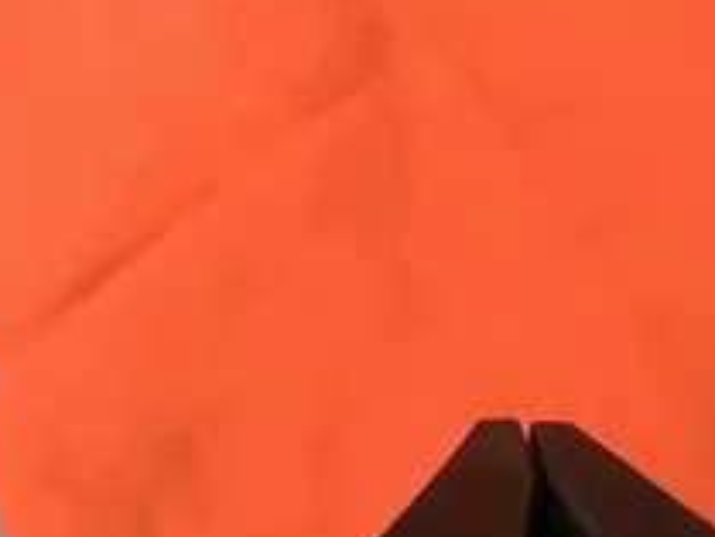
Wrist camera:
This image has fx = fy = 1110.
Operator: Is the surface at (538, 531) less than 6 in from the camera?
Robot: Yes
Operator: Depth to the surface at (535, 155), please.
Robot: About 8.3 in
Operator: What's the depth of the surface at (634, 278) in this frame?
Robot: About 7.4 in
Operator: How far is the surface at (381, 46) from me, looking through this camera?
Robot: About 9.2 in
